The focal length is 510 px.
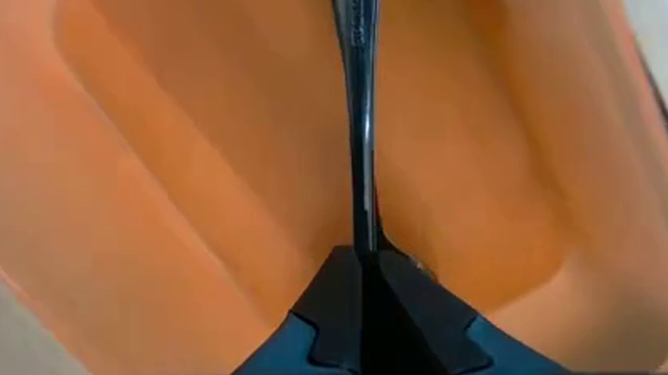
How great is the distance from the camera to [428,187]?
170mm

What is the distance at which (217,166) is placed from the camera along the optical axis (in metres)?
0.165

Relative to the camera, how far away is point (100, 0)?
0.477 ft

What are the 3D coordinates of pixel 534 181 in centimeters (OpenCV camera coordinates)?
(6.5, -0.2, 16.8)

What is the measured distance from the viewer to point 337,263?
9.6cm

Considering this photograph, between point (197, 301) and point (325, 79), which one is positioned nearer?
point (325, 79)

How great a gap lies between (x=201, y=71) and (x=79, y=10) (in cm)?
3.8

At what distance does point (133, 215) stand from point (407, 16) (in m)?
0.108

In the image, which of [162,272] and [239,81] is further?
[162,272]

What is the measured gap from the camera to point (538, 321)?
178mm

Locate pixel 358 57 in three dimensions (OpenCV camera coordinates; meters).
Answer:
(0.004, -0.022, 0.088)

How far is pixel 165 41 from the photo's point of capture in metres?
0.151

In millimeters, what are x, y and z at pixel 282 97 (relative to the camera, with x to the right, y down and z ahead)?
(-16, -28, 159)

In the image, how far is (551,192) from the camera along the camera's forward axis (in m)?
0.167

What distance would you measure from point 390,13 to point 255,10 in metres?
0.039

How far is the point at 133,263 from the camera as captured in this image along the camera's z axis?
17.5 centimetres

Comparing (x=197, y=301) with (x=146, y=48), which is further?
(x=197, y=301)

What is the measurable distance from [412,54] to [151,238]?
0.104m

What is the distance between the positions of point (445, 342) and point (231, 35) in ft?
0.379

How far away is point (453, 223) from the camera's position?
175mm
